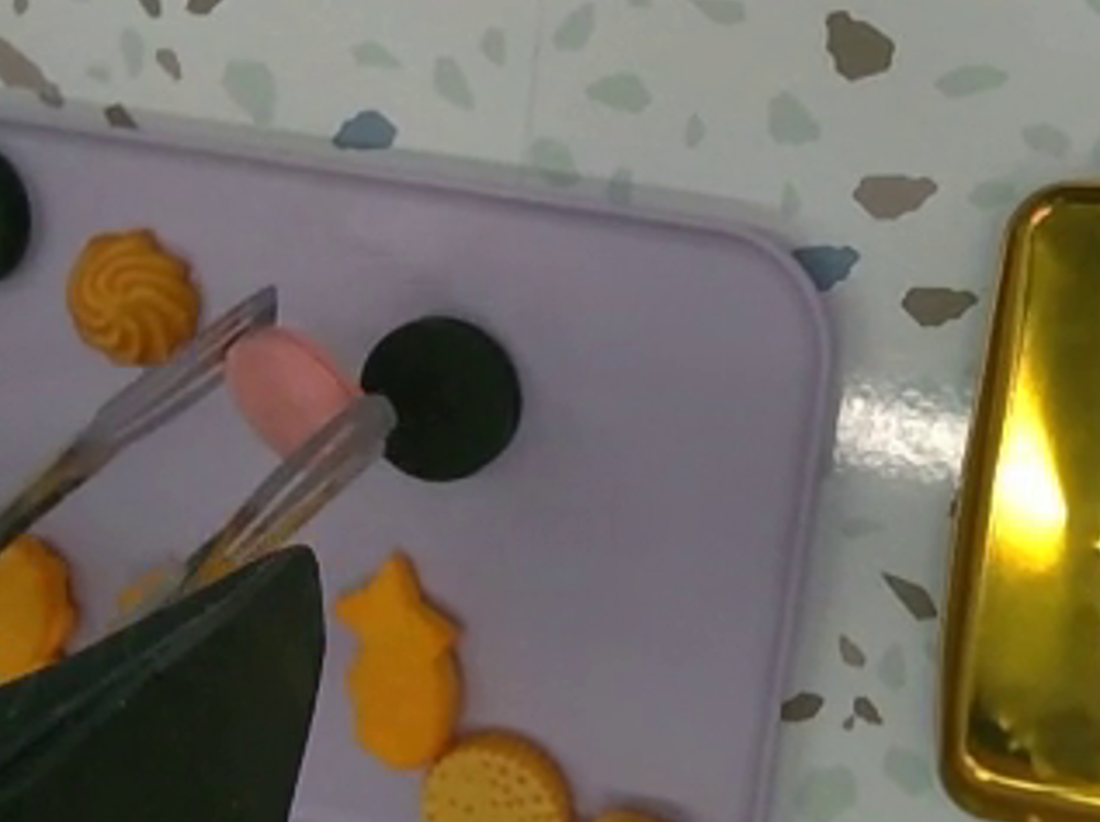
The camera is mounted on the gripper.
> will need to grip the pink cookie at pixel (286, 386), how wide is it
Roughly 3 cm.
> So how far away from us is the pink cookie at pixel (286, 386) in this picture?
Approximately 36 cm.
